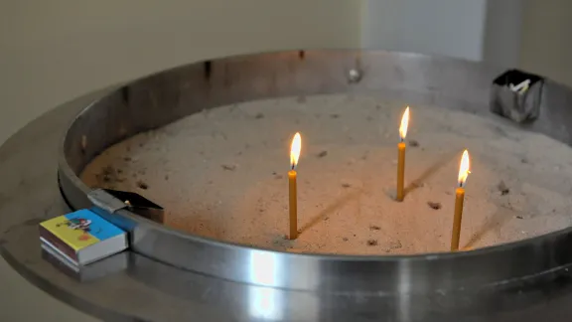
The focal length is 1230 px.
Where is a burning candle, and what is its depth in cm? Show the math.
Location: (294, 185)
Edges: (292, 239), (296, 133)
Apparent span = √((296 − 292)² + (239 − 133)²) = 106 px
Physical span ≈ 8.8 cm
Distance from the camera = focal length × physical span / apparent span = 1230 × 8.8 / 106 = 102.1 cm
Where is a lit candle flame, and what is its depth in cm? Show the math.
Location: (295, 150)
Edges: (292, 169), (298, 133)
Apparent span = √((298 − 292)² + (169 − 133)²) = 36 px
Physical span ≈ 3.0 cm
Distance from the camera = focal length × physical span / apparent span = 1230 × 3.0 / 36 = 102.5 cm
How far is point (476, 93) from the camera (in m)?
1.266
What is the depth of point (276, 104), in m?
1.295
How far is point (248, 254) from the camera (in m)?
0.869
